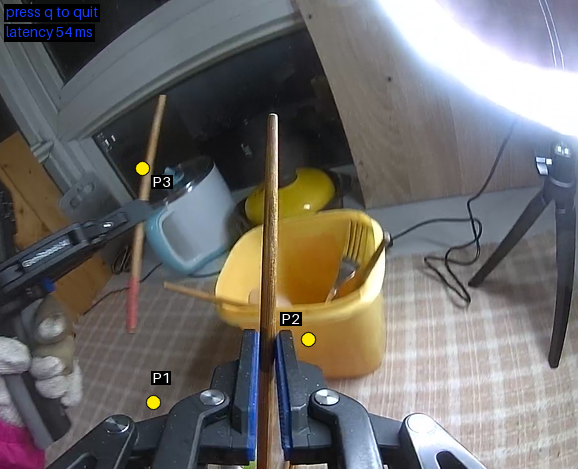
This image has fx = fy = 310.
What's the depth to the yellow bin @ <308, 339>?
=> approx. 24.2 cm
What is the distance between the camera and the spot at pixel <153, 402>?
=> approx. 34.4 cm
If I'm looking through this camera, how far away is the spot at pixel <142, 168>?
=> approx. 71.4 cm
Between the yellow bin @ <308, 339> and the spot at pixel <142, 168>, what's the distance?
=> approx. 66.8 cm
